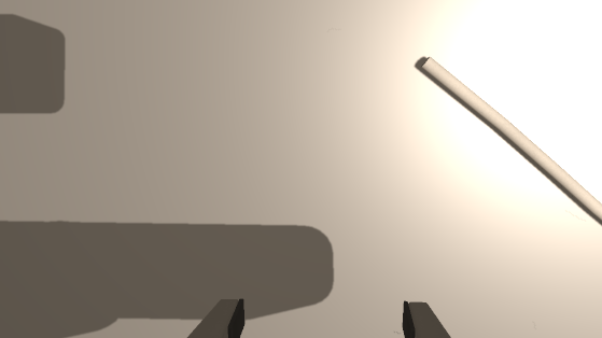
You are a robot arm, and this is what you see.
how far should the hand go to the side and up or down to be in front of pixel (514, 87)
right 3 inches; up 3 inches
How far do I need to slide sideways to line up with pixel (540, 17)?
right 4 inches
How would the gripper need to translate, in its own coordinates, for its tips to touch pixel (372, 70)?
right 1 inch; up 3 inches; forward 3 inches
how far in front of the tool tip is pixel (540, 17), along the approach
3 inches
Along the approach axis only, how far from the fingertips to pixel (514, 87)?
3 inches
